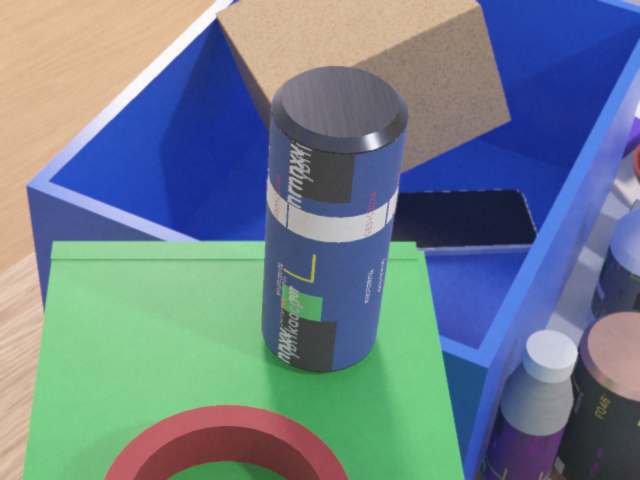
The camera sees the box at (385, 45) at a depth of 30.5 inches.
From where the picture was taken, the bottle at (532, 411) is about 28.3 inches away.
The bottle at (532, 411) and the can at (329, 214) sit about 12.0 inches from each other.
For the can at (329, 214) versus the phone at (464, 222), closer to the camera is the can.
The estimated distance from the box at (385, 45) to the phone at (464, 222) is 9.3 inches.
